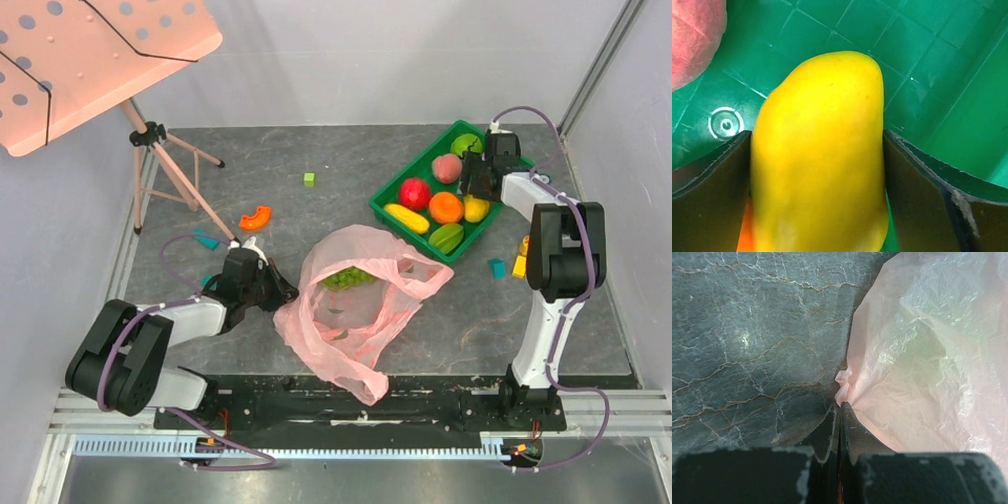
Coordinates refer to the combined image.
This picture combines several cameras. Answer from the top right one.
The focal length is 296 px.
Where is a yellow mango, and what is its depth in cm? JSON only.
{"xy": [818, 163], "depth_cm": 11.7}
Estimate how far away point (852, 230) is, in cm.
12.0
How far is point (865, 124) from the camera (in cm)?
12.4
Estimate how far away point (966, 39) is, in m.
0.163
